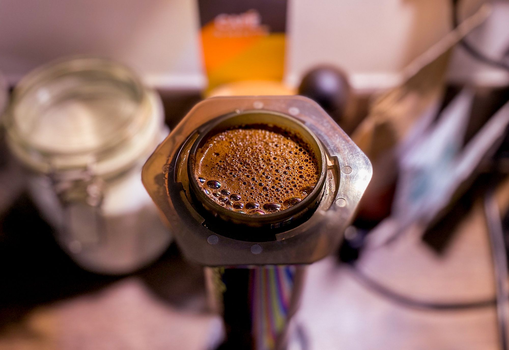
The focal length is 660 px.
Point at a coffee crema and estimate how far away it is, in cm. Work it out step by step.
Position in the image: (256, 169)
Opposite edges: (195, 167), (319, 172)
Apparent size = √((319 - 195)² + (172 - 167)²) = 124 px
Real size ≈ 5.9 cm
Distance = focal length · real size / apparent size = 660 · 5.9 / 124 = 31.4 cm
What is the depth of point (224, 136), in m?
0.319
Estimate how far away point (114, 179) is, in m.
0.432
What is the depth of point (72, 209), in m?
0.430
